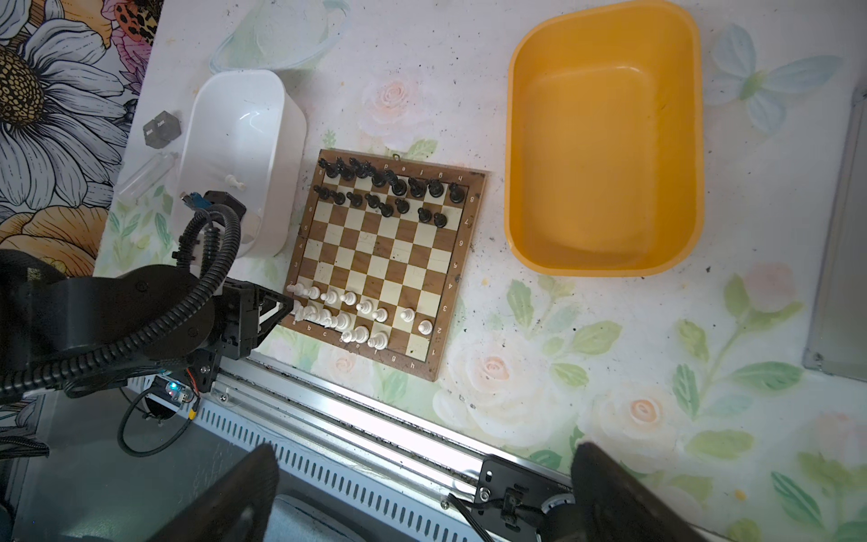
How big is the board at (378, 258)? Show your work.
Physical span ≈ 24.4 cm
Edge pixels: (354, 354), (403, 160)
Apparent span = √((403 - 354)² + (354 - 160)²) = 200 px
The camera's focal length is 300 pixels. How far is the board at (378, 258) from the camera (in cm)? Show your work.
Depth = focal length · physical span / apparent span = 300 · 24.4 / 200 = 36.6 cm
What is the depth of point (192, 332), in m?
0.205
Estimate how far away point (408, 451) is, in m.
0.384
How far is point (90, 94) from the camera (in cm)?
57.0
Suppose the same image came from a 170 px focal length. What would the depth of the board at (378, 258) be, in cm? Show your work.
Depth = focal length · physical span / apparent span = 170 · 24.4 / 200 = 20.7 cm
